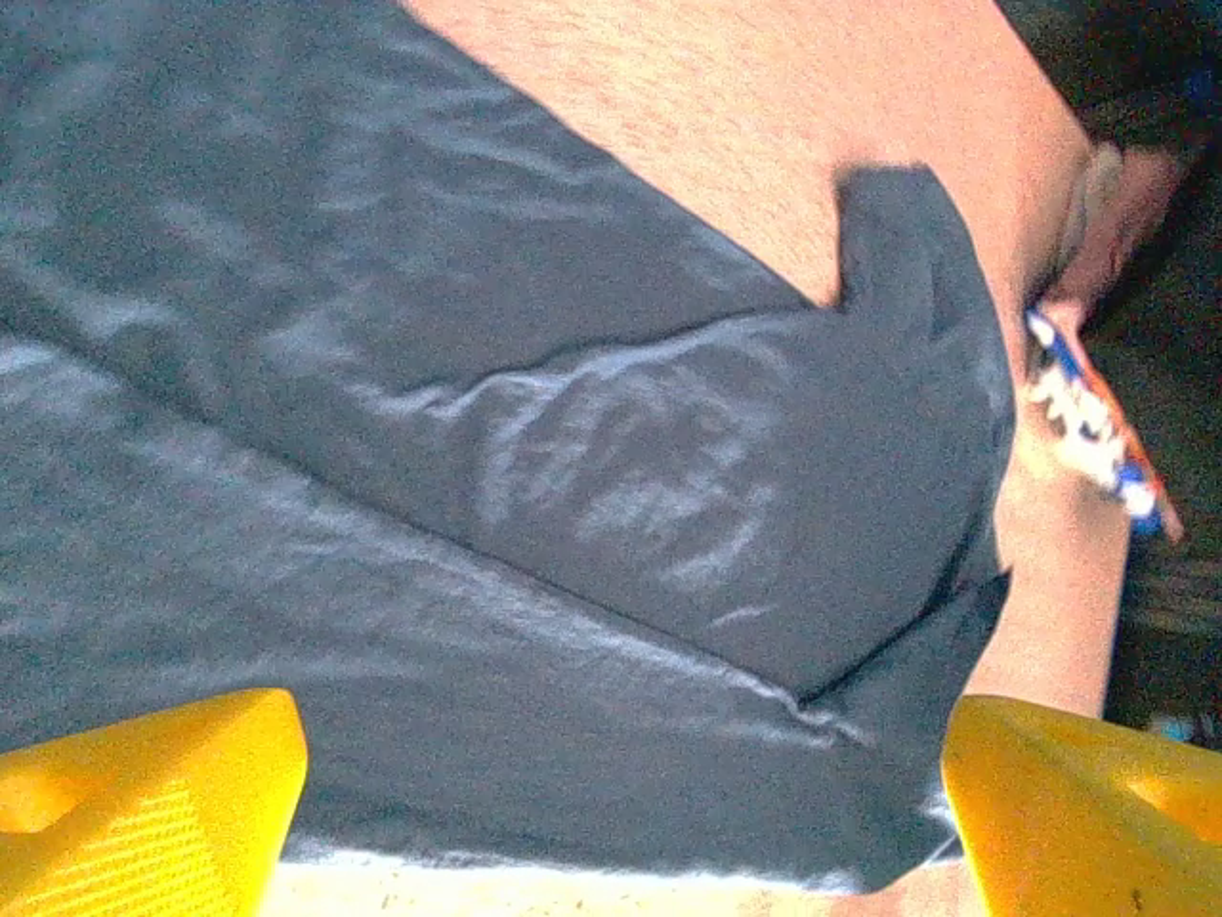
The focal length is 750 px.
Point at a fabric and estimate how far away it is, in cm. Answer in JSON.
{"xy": [405, 421], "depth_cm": 28.9}
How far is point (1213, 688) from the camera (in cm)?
68.6
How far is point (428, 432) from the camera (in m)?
0.295
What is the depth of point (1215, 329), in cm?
53.2
